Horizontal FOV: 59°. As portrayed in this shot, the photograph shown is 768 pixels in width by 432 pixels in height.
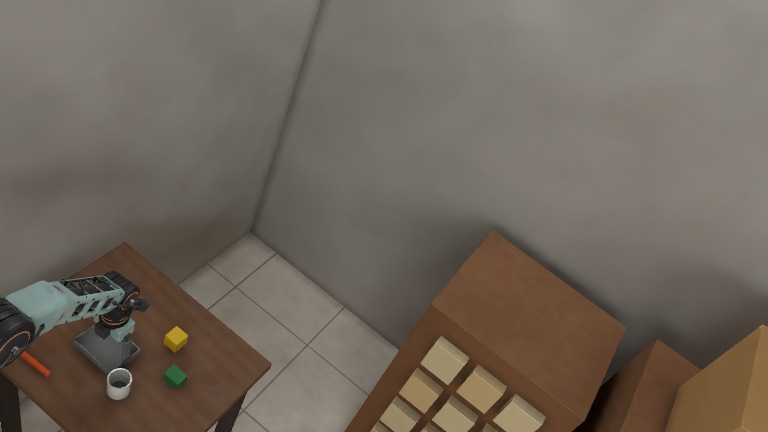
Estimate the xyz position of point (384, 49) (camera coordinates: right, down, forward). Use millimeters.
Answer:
(2, -578, 2344)

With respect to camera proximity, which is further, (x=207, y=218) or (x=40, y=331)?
(x=207, y=218)

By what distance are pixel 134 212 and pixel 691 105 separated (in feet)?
5.715

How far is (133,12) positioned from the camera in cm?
162.1

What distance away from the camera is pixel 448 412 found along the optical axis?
2182 millimetres

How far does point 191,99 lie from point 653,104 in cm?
137.8

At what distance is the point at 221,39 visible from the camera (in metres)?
2.013

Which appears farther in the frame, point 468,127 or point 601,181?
point 468,127

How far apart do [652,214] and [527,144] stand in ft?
1.472

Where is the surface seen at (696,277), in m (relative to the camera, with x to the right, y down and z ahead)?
(0.991, 0.195, 2.140)

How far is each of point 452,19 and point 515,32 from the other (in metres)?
0.215

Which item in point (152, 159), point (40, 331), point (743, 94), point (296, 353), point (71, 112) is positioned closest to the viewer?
point (40, 331)

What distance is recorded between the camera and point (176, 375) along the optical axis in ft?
5.929

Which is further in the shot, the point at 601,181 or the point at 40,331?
the point at 601,181

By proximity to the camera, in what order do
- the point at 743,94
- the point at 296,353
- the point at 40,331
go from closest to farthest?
1. the point at 40,331
2. the point at 743,94
3. the point at 296,353

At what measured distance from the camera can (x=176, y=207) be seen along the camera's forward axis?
2456mm

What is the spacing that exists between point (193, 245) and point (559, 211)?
148.5 centimetres

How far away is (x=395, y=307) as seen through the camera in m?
2.978

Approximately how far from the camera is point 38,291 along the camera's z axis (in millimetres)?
1253

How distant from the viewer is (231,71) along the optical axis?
217.8 cm

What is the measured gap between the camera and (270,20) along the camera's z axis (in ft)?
7.157

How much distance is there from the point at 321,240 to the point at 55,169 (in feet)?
4.646

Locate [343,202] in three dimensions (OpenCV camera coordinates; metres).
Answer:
(-0.170, -0.057, 2.827)
